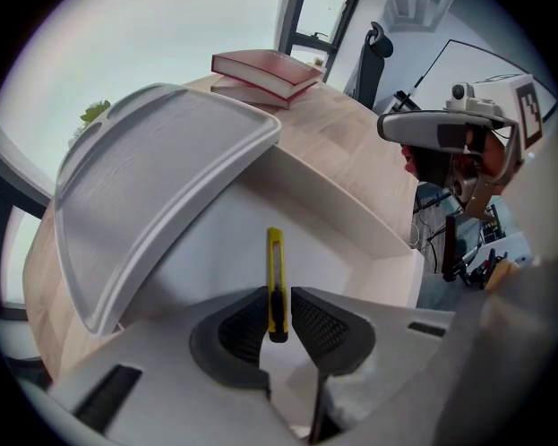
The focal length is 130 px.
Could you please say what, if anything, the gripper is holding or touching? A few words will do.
A yellow utility knife
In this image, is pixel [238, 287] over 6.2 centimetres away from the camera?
Yes
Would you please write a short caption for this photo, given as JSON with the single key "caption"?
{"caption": "A gripper with a yellow utility knife between its black fingers, above a white container on a wooden table"}
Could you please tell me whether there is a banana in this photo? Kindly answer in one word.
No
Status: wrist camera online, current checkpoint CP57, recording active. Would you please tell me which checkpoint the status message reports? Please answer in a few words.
Checkpoint CP57
